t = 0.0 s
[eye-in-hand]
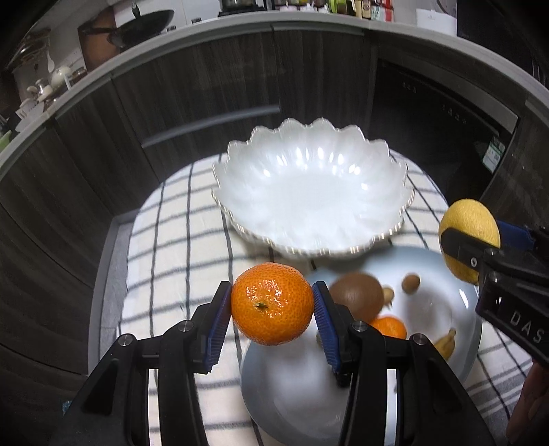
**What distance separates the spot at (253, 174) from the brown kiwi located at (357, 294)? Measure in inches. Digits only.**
9.9

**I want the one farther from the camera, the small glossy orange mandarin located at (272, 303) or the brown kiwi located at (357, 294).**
brown kiwi

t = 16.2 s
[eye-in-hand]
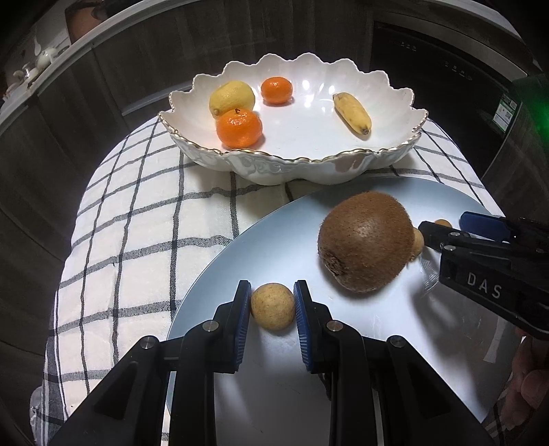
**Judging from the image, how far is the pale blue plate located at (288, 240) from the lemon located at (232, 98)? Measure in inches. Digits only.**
6.8

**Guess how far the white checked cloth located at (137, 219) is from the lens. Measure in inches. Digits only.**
7.2

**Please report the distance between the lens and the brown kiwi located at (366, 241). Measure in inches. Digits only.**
3.8

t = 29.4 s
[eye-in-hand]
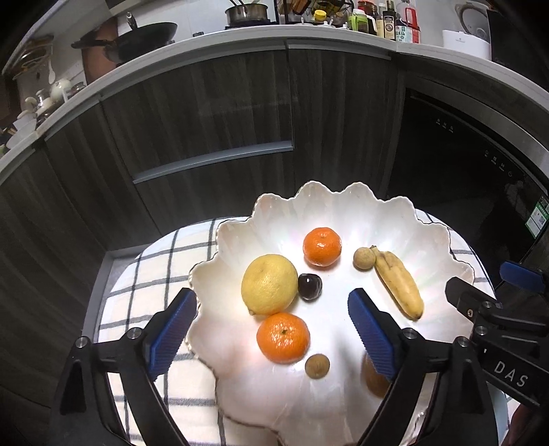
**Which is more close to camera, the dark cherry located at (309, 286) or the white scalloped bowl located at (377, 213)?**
dark cherry

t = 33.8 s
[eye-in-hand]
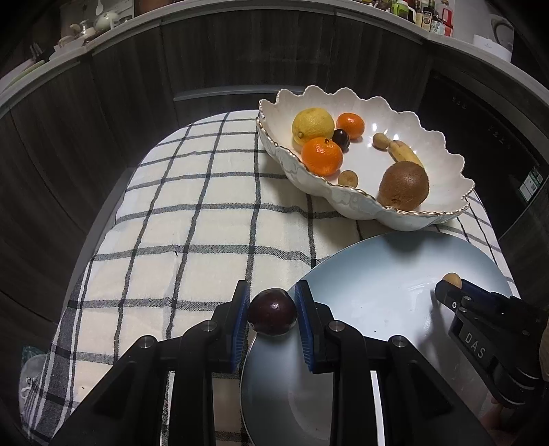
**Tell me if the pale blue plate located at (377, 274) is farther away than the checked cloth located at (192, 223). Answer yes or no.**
No.

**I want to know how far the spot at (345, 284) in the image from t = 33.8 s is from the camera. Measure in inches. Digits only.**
6.1

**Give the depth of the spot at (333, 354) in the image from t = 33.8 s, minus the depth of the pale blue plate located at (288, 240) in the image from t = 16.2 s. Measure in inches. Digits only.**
-3.1

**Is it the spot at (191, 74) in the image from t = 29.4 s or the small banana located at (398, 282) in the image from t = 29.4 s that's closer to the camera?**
small banana located at (398, 282) in the image from t = 29.4 s

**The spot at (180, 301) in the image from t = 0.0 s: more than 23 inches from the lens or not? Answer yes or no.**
No.

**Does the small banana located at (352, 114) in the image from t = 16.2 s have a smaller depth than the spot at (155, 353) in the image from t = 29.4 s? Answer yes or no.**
No.

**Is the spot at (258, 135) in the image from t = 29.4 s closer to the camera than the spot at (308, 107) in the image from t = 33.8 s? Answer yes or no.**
No.

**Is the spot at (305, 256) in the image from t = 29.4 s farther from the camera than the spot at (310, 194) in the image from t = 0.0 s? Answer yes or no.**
No.

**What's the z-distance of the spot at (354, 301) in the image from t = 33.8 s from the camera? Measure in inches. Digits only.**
6.0

